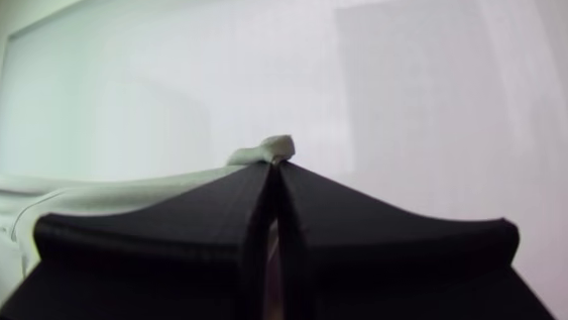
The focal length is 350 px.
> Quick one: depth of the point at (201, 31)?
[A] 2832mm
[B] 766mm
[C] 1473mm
B
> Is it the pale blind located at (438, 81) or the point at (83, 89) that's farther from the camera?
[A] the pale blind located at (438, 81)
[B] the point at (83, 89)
B
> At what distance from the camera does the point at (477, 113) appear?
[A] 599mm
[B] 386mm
A
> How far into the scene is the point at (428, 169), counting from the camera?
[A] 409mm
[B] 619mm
B
